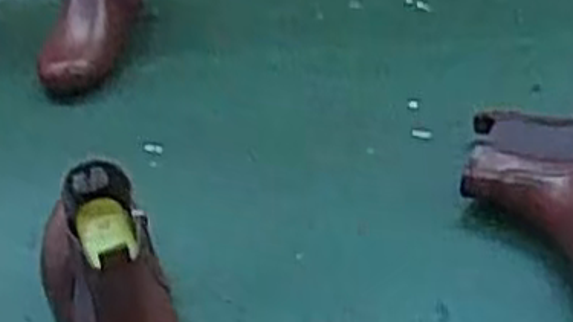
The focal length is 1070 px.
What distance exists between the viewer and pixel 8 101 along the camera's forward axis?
3.485 feet

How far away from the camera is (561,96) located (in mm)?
1023

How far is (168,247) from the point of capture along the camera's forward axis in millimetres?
862

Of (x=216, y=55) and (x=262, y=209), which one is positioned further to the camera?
(x=216, y=55)

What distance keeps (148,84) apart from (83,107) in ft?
0.224

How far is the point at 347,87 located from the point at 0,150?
33.2cm

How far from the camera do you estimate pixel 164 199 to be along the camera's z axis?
35.78 inches

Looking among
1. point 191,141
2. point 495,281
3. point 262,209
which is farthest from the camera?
point 191,141

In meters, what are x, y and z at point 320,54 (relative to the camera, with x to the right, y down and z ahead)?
(0.034, -0.107, 1.083)

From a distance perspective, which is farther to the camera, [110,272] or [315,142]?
[315,142]

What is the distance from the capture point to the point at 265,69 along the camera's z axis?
1063 mm

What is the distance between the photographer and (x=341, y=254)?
0.826 meters

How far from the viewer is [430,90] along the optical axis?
1015 mm

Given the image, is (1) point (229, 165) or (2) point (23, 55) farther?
(2) point (23, 55)

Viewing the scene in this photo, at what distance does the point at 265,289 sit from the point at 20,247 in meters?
0.217

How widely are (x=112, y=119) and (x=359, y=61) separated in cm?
25.7

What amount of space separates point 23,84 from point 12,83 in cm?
1.3

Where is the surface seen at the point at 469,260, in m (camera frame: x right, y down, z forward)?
(0.140, 0.076, 0.819)

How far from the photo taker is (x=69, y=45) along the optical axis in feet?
3.493

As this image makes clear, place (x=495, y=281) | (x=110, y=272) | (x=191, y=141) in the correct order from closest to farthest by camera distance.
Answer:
(x=110, y=272) < (x=495, y=281) < (x=191, y=141)

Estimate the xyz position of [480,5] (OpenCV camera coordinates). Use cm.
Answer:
(20.5, -16.4, 114.0)

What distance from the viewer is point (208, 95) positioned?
1033 millimetres

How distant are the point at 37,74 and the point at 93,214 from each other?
39.1 cm
